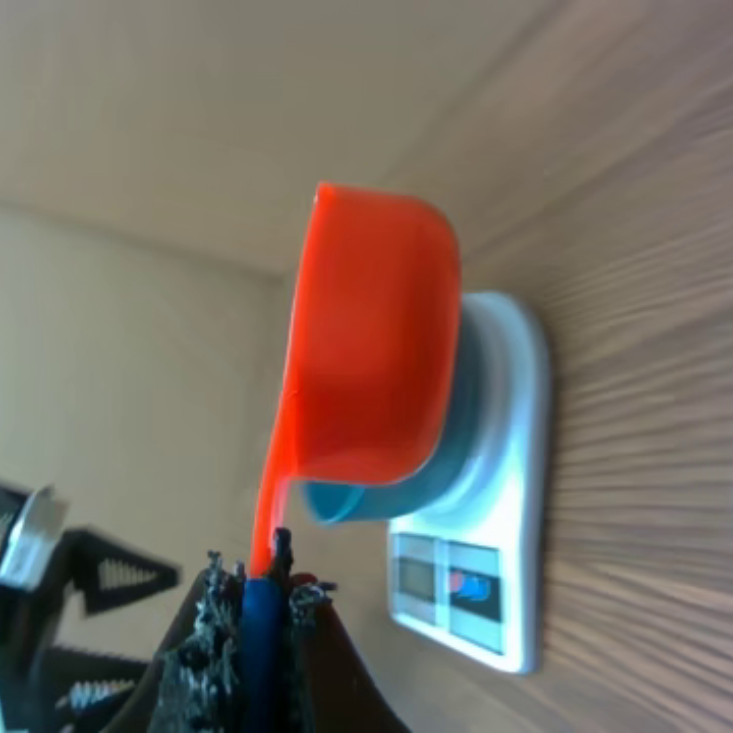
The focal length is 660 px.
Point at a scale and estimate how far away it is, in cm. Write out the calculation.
Position in the image: (467, 542)
Opposite edges: (461, 652), (477, 294)
Size in the image = √((477 − 461)² + (652 − 294)²) = 358 px
True size ≈ 20.9 cm
Depth = focal length × true size / size in the image = 660 × 20.9 / 358 = 38.5 cm
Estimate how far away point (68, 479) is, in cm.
111.4
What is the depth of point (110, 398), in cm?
114.1
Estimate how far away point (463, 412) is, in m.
0.353
